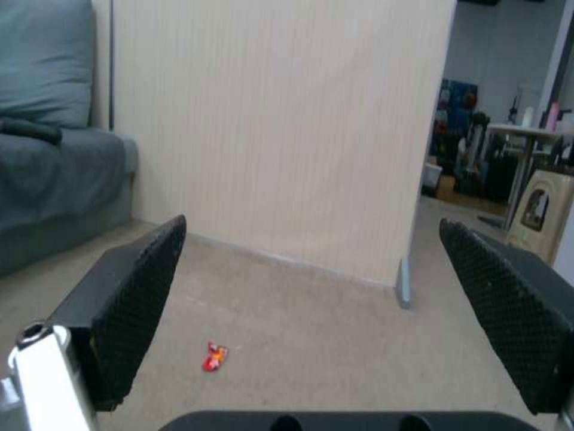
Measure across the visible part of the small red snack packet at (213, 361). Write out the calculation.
Real size: about 6.7 cm
Edge pixels: (211, 371), (218, 345)
Size in the image = sqrt((218 - 211)^2 + (371 - 345)^2) = 27 px
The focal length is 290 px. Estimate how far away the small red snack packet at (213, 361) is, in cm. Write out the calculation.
Depth = focal length * real size / size in the image = 290 * 6.7 / 27 = 72.0 cm
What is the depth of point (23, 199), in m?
0.807
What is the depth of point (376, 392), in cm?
73.5
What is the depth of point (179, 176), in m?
1.326
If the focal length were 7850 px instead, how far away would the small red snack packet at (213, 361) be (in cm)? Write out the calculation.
Depth = focal length * real size / size in the image = 7850 * 6.7 / 27 = 1948.0 cm
